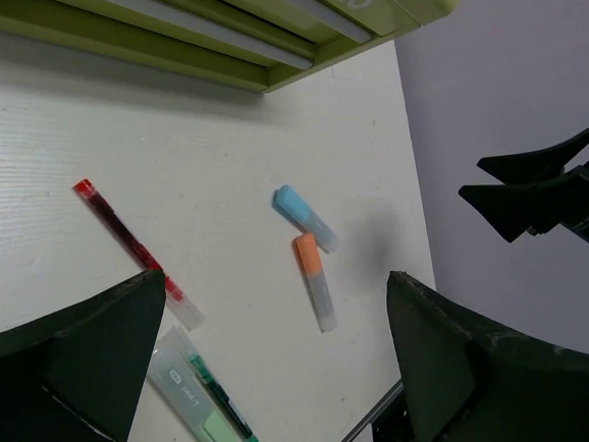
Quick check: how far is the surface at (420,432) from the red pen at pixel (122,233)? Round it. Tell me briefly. I'd say 9in.
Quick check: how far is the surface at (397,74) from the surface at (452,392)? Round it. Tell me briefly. I'd say 31in.
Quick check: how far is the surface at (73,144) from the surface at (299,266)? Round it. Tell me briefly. I'd say 10in.
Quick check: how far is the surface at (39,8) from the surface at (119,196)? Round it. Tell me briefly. I'd say 5in.
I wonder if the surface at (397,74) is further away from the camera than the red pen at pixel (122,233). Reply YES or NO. YES
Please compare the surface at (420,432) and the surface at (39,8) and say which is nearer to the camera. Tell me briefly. Going with the surface at (420,432).
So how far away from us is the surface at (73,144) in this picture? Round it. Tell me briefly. It's about 11in away.
